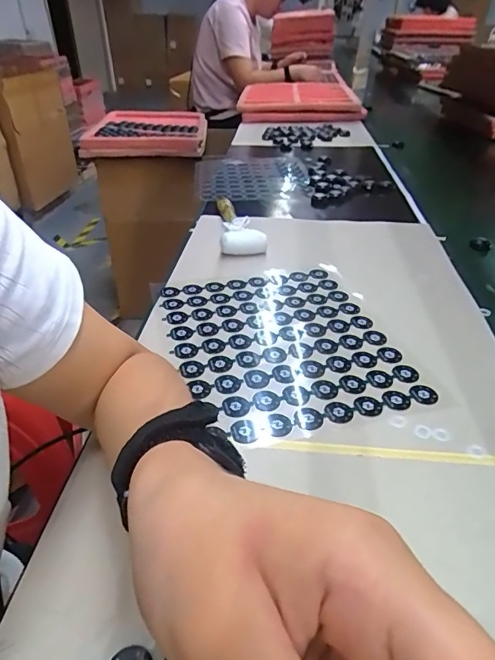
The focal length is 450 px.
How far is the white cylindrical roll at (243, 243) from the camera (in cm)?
63.5
